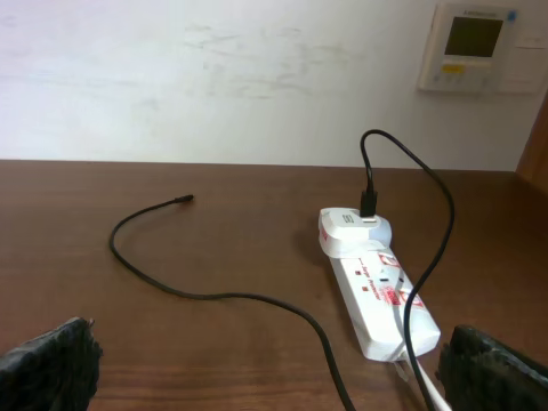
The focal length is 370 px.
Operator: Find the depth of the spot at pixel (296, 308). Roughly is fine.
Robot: ~34 cm
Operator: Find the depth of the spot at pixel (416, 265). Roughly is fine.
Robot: ~42 cm
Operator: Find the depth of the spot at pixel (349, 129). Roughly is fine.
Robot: ~62 cm
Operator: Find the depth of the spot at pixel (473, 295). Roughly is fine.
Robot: ~38 cm
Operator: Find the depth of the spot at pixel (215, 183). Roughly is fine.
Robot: ~56 cm
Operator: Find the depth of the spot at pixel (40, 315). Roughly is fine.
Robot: ~31 cm
